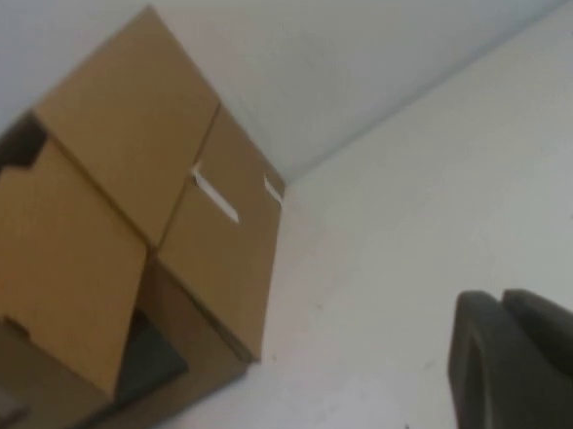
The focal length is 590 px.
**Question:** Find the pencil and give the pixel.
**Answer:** Not in view

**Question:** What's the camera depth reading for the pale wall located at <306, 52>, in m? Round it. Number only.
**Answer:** 0.73

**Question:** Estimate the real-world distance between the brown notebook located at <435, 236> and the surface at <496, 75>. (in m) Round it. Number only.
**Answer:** Not visible

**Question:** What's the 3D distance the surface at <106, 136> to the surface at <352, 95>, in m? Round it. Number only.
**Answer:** 0.37

